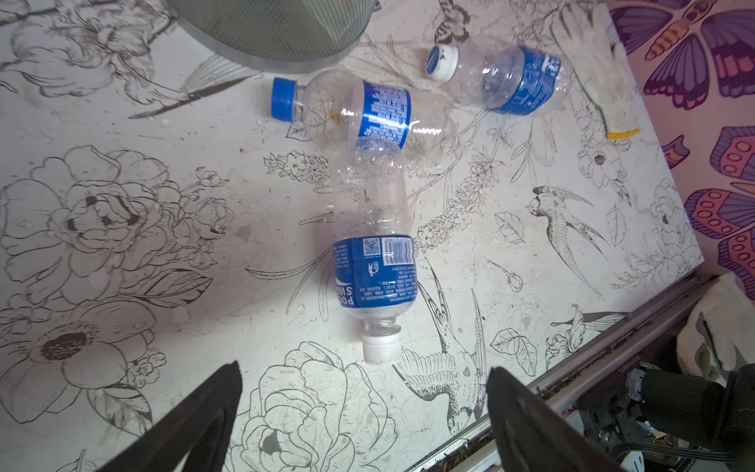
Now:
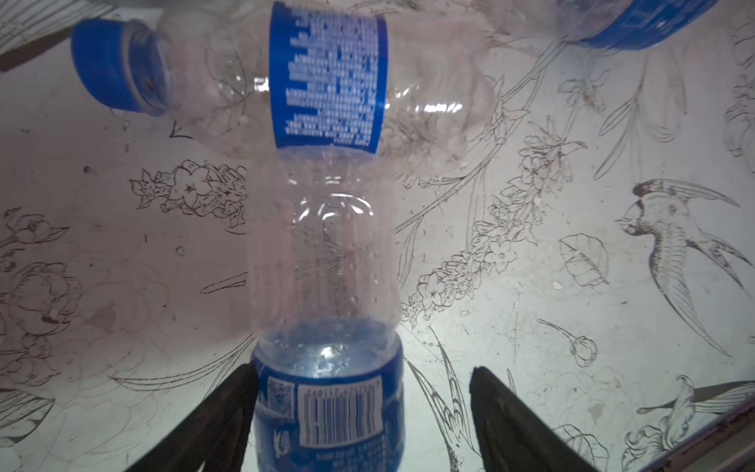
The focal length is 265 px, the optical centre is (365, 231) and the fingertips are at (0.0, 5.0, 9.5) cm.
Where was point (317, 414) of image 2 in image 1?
[391, 249]
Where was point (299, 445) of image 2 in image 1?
[383, 265]
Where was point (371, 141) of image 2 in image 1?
[401, 142]
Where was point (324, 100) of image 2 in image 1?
[383, 121]
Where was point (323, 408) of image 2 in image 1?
[393, 246]
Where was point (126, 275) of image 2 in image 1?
[258, 209]
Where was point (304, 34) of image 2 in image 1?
[377, 93]
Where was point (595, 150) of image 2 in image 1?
[509, 167]
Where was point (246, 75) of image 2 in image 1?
[342, 108]
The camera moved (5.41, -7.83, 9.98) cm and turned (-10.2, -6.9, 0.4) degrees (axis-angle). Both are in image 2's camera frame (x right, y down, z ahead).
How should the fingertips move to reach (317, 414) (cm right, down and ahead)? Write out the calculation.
In image 1: (391, 249)
Lens distortion: small
Corrected for the turn = (391, 249) rotated by (10.2, 6.9, -0.4) degrees = (424, 201)
Parallax in y = 201 - 414 = -213 px
Pixels from centre = 201 - 231 = -30 px
Depth = (focal length * move down - pixels from centre * move ahead) / parallax = (265 * (-7.83) - (-30) * 9.98) / (-213) = (-2074.95 - (-299.4)) / (-213) = -1775.55 / (-213) = 8.3 cm
Right of the camera ~ -1.5 cm
Down from the camera ~ 5.4 cm
From the fingertips = (right, down, depth) - fingertips = (-1.5, 5.4, 8.3) - (0.0, 5.0, 9.5) = (-1.5, 0.4, -1.2) cm
Would closing now pinch that exact spot? yes
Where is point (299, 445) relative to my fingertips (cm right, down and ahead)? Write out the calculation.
In image 1: (383, 265)
Lens distortion: small
Corrected for the turn = (383, 265) rotated by (10.2, 6.9, -0.4) degrees = (415, 217)
Parallax in y = 217 - 445 = -228 px
Pixels from centre = 217 - 231 = -14 px
Depth = (focal length * move down - pixels from centre * move ahead) / parallax = (265 * (-7.83) - (-14) * 9.98) / (-228) = (-2074.95 - (-139.72)) / (-228) = -1935.23 / (-228) = 8.5 cm
Right of the camera ~ -2.1 cm
Down from the camera ~ 6.4 cm
From the fingertips = (right, down, depth) - fingertips = (-2.1, 6.4, 8.5) - (0.0, 5.0, 9.5) = (-2.1, 1.4, -1.0) cm
Would closing now pinch that exact spot? maybe
